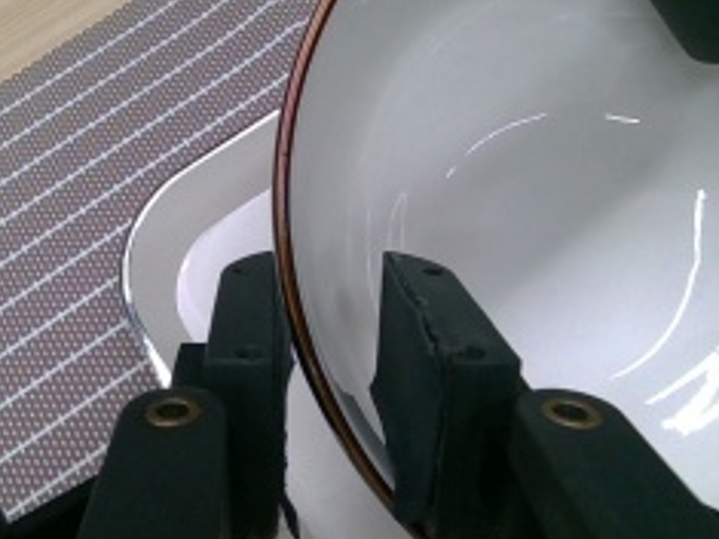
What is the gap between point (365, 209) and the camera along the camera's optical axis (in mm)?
122

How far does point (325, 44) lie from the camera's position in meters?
0.099

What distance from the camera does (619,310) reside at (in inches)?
5.78

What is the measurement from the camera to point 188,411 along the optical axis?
0.214ft

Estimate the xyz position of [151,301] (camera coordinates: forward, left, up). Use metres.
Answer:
(0.157, 0.051, -0.008)

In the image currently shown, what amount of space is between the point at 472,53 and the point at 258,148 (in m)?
0.066

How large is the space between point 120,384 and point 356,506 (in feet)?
0.214

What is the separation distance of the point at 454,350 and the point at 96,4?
0.657ft

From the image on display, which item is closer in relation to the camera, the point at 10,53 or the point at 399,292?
the point at 399,292

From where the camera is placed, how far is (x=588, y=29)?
0.414ft

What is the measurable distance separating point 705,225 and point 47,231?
16.4 centimetres

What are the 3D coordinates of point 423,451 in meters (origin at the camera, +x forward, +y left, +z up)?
(0.078, -0.007, -0.021)

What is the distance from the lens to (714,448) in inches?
5.24

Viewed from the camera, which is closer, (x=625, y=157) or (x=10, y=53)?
(x=625, y=157)

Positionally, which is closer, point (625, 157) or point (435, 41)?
point (435, 41)

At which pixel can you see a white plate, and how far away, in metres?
(163, 237), 0.163 metres

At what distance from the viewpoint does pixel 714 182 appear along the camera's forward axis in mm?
144

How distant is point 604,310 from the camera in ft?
0.483
